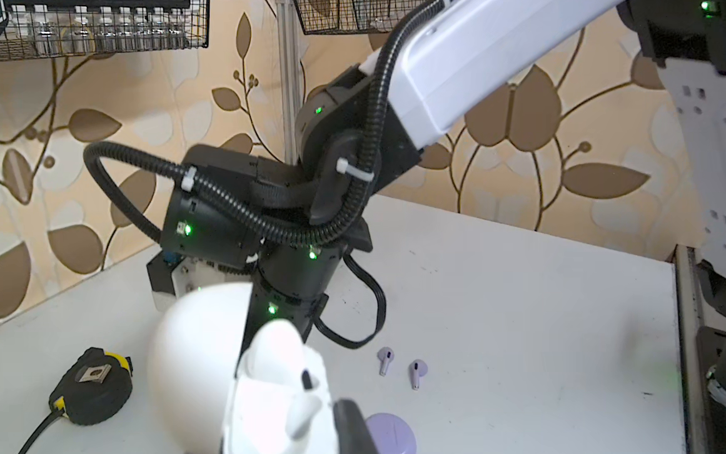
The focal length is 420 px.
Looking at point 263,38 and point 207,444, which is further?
point 263,38

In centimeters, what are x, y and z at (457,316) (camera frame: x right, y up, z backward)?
(11.0, -10.2, -56.8)

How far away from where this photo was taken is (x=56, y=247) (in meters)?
0.57

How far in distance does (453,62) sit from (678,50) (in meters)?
0.17

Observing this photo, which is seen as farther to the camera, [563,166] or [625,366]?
[563,166]

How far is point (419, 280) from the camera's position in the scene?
0.63 metres

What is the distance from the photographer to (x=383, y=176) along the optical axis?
25.7 centimetres

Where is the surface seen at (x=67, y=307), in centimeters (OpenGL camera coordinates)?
(-42.2, -11.0, -53.9)

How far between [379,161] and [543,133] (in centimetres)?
61.2

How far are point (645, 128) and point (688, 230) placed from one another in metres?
0.16

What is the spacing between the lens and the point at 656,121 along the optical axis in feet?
2.27

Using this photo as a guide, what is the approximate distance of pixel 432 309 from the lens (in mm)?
578

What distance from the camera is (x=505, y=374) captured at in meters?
0.49

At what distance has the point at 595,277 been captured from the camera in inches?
25.72

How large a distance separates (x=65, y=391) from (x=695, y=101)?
1.876 feet

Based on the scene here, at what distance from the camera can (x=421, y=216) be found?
0.80m

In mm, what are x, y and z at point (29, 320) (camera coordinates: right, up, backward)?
(-461, -123, -513)

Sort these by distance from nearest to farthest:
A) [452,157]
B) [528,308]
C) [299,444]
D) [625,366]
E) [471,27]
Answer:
[299,444] < [471,27] < [625,366] < [528,308] < [452,157]

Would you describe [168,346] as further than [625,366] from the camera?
No

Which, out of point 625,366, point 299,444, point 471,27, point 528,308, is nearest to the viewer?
point 299,444

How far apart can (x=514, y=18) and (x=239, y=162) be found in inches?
7.14

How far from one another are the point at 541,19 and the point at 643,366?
1.318ft

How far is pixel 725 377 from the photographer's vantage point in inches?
18.05
